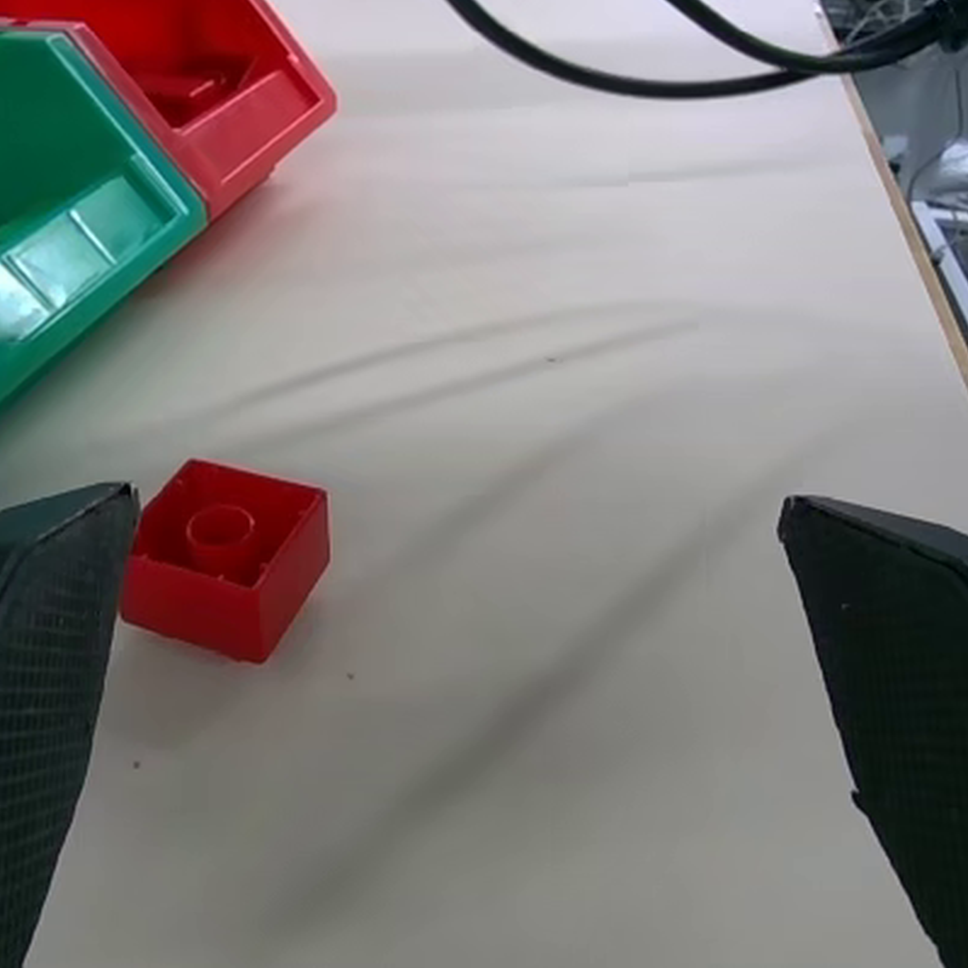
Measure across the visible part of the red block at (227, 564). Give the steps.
Physical size ≈ 3.5 cm
Edges: (206, 646), (252, 473)
Apparent size = √((252 - 206)² + (646 - 473)²) = 179 px
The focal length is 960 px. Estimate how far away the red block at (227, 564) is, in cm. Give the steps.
Distance from the camera = focal length × physical size / apparent size = 960 × 3.5 / 179 = 18.8 cm
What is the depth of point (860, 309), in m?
0.286
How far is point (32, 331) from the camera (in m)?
0.219
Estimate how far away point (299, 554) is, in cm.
17.9
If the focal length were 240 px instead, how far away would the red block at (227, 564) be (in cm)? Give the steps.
Distance from the camera = focal length × physical size / apparent size = 240 × 3.5 / 179 = 4.7 cm
